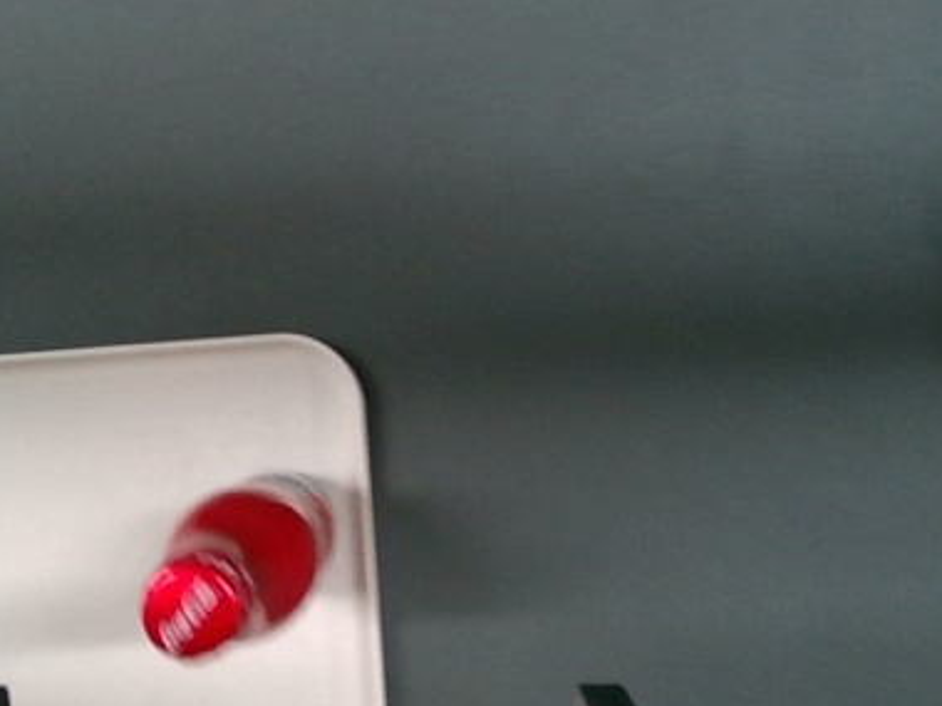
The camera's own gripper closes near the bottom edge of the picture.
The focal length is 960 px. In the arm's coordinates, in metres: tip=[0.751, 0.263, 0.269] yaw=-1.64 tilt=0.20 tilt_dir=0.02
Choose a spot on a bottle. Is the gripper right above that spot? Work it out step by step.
Bottle: at (246, 553)
Going straight down, the gripper lands at: (339, 537)
Gap right in the image: about -0.022 m
Gap up in the image: about 0.011 m
Image right, in the arm's axes = (cos(yaw), sin(yaw)) = (cos(-1.64), sin(-1.64)) = (-0.069, -0.998)
Image up, in the arm's axes = (-sin(yaw), cos(yaw)) = (0.998, -0.069)
Move = gap right * image right + gap up * image up = -0.022 * (-0.069, -0.998) + 0.011 * (0.998, -0.069) = (0.012, 0.021) m
Target = tip + move = (0.751, 0.263) + (0.012, 0.021) = (0.763, 0.284) m
Length of the move = sqrt(0.012^2 + 0.021^2) = 0.024 m
Lined up (within 0.02 m)? 0.024 >= 0.02, so no
